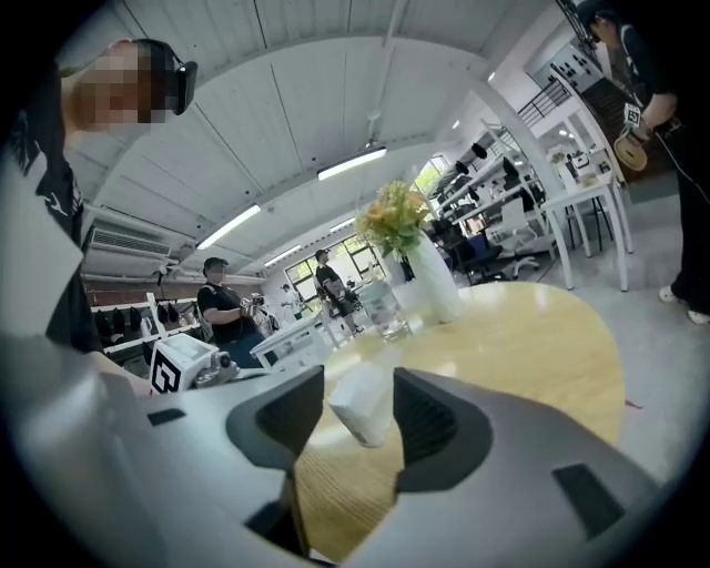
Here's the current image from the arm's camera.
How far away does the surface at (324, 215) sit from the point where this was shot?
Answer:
About 425.6 centimeters from the camera.
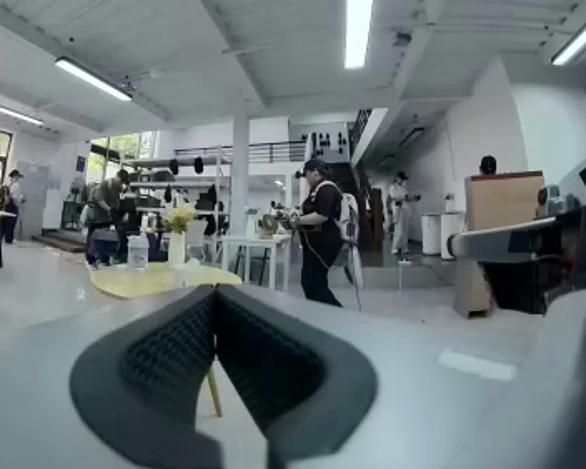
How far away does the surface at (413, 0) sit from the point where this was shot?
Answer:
About 175.5 centimeters from the camera.
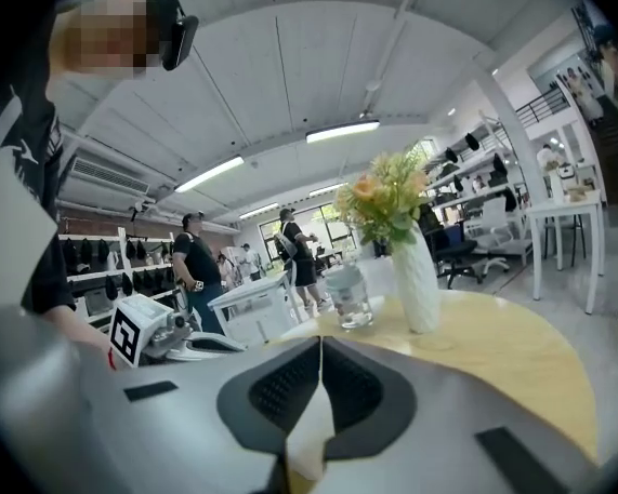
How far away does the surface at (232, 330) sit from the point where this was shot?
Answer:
About 124.8 centimeters from the camera.
